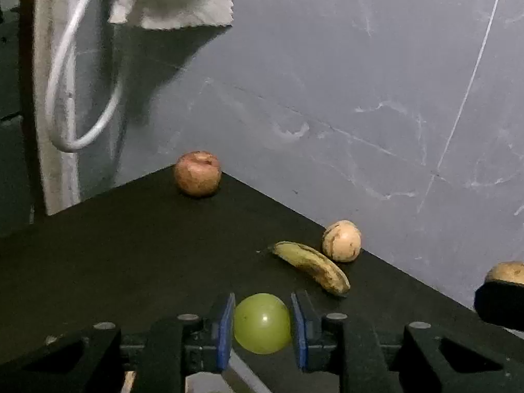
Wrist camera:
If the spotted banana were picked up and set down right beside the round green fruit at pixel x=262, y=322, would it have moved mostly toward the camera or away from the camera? toward the camera
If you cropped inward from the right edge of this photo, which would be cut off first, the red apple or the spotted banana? the spotted banana
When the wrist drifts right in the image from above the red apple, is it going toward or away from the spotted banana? toward
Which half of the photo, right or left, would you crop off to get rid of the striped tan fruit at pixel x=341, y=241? right
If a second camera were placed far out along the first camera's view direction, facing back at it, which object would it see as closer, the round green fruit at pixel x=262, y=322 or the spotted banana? the spotted banana
